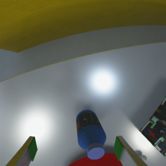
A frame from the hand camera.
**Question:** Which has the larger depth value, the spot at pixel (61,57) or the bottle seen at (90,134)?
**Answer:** I'd go with the spot at pixel (61,57).

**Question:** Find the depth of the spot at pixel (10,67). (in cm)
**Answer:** The depth is 90.1 cm.

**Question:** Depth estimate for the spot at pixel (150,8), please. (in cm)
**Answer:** Close to 53.1 cm.

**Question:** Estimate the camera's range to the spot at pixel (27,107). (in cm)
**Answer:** 27.3 cm from the camera.

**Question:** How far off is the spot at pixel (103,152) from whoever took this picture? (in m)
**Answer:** It's about 0.163 m away.

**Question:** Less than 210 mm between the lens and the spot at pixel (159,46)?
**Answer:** nope

